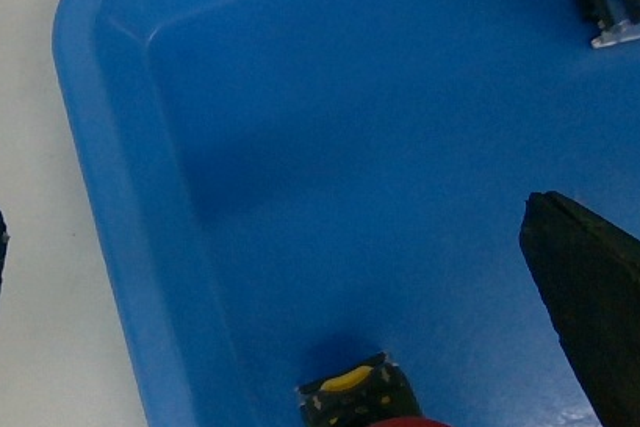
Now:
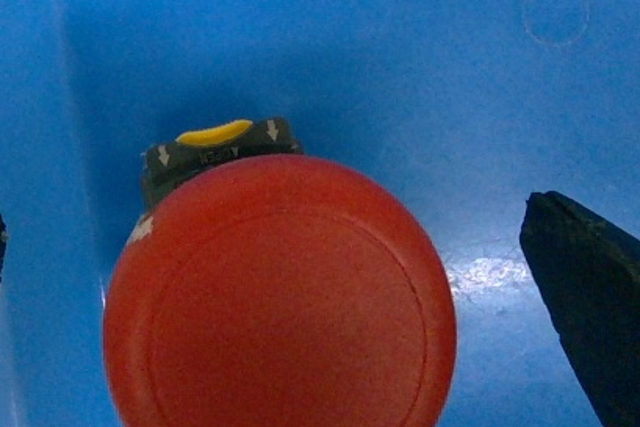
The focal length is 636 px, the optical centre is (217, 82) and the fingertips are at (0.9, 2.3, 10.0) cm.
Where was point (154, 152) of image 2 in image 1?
[310, 400]
